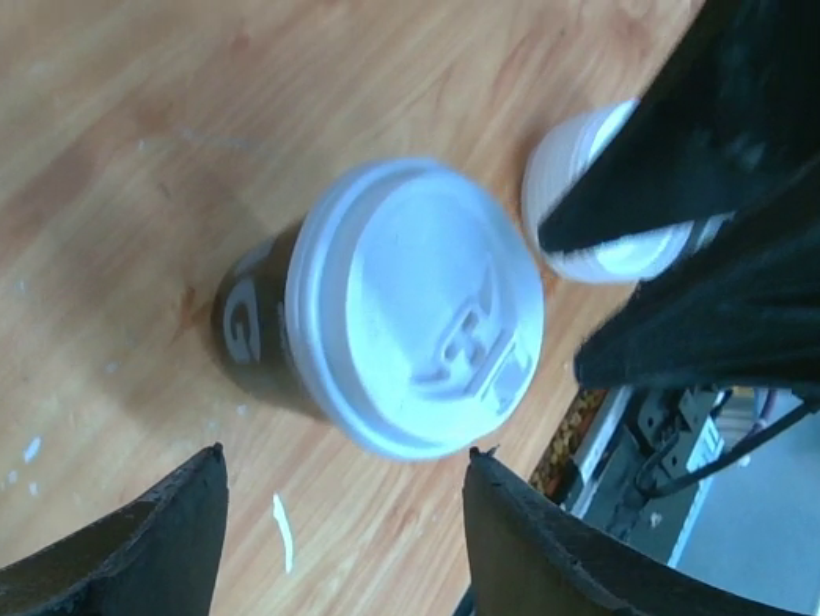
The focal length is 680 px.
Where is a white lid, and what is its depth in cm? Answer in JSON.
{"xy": [415, 286], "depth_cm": 19.0}
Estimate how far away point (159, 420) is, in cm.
25.5
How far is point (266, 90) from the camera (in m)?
0.28
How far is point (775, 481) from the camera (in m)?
0.56
